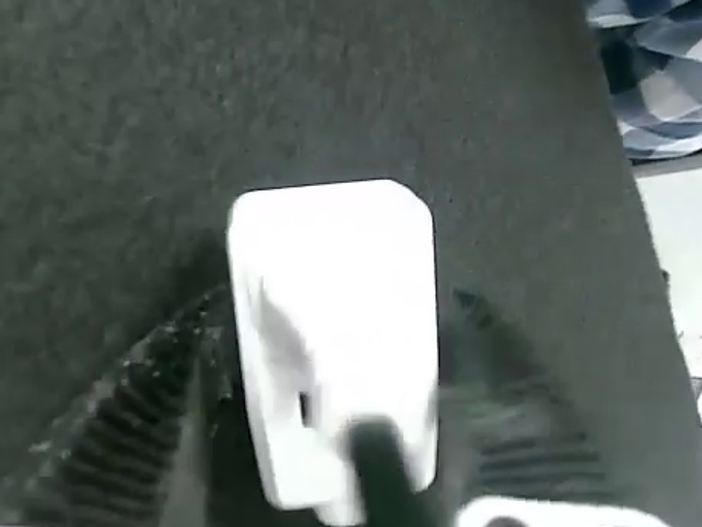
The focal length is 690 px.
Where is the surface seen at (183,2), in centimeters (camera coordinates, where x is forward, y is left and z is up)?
(12.9, 3.2, 5.0)

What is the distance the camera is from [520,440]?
0.09m

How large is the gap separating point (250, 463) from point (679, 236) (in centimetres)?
143.7

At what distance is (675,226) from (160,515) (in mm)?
1484

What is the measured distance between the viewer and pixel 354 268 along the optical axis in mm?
105

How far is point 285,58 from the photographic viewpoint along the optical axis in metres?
0.15

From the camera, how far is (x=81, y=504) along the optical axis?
81 millimetres

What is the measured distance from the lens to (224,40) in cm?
13.5

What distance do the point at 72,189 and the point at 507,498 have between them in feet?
0.26

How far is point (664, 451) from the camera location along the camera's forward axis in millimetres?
258

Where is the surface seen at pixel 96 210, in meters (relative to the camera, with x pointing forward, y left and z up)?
(0.113, 0.042, 0.009)

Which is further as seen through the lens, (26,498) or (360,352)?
(360,352)

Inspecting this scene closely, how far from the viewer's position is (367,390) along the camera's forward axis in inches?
4.00

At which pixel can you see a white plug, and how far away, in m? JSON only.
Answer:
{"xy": [332, 264], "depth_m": 0.105}

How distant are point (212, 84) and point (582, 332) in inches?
5.83

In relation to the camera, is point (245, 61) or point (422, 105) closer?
point (245, 61)

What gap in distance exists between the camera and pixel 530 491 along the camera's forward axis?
0.09 m

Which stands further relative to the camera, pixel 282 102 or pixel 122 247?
pixel 282 102
